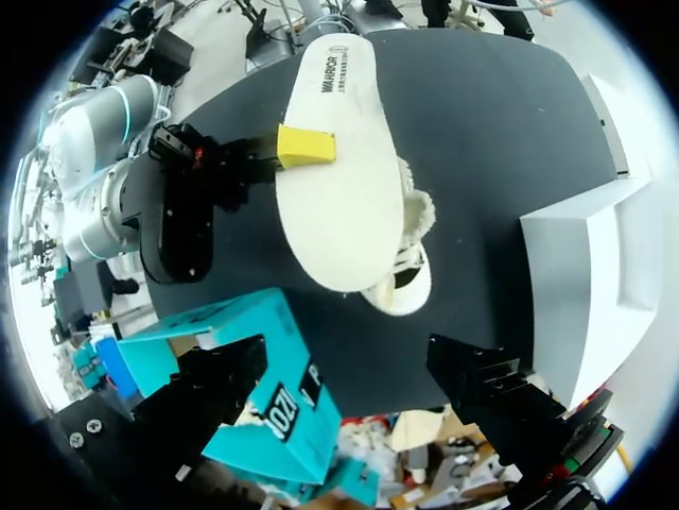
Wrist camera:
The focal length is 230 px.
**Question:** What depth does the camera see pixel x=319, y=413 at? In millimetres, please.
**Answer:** 295 mm.

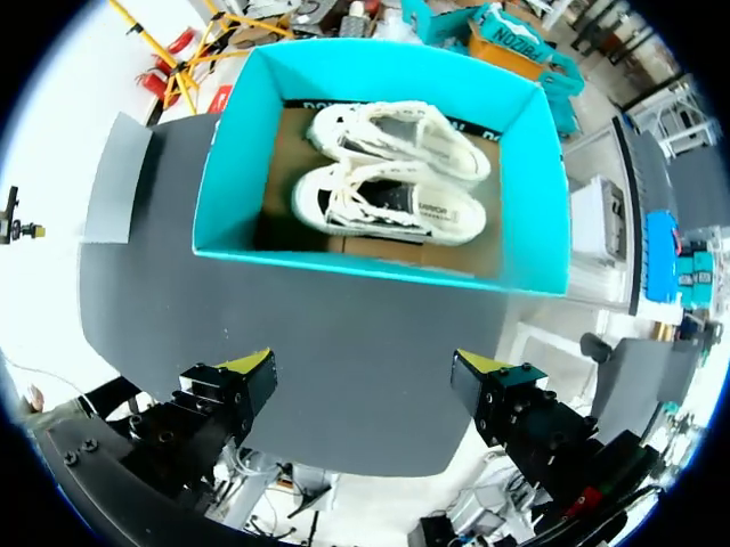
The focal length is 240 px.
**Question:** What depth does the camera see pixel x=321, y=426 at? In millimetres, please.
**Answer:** 355 mm.

